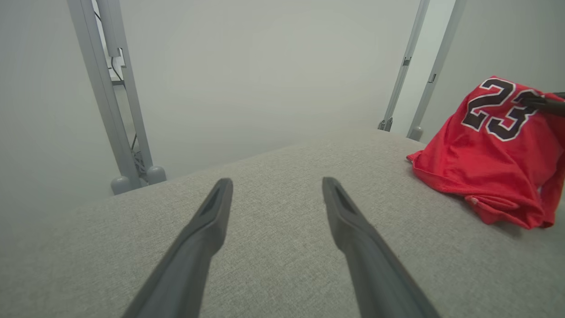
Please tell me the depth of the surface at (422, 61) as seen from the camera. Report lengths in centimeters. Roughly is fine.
96 centimeters
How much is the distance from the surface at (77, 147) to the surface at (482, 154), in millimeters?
708 millimeters
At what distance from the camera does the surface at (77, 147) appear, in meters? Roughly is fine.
0.44 meters
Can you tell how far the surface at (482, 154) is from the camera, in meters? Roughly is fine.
0.31 meters
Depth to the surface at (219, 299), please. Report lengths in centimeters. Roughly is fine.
16 centimeters
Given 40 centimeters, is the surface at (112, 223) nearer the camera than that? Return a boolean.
true
